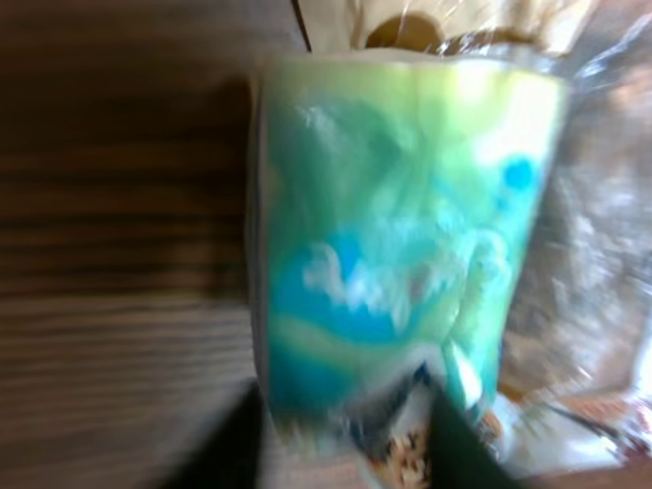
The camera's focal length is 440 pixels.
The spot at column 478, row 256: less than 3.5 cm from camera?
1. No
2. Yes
1
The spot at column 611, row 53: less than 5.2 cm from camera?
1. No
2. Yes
1
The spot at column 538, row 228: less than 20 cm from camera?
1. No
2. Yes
2
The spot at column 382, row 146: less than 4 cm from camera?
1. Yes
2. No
2
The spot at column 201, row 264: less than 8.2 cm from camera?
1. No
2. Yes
1
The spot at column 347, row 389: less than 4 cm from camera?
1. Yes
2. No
2
